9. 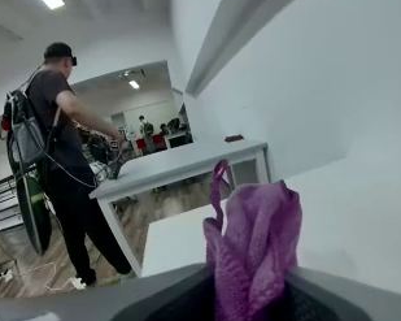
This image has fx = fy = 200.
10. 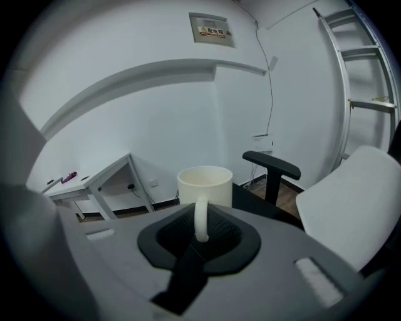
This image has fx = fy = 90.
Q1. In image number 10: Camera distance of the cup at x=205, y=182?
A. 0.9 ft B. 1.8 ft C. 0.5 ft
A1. C

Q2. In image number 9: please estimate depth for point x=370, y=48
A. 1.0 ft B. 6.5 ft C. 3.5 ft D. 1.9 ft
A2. A

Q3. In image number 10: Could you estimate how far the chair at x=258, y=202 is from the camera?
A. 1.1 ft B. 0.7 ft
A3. A

